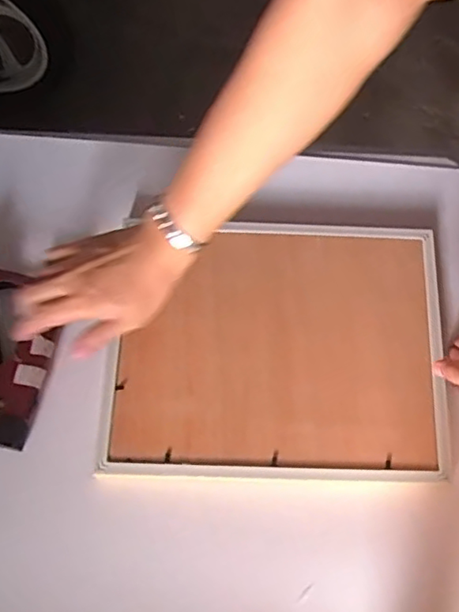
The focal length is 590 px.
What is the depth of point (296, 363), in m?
0.570
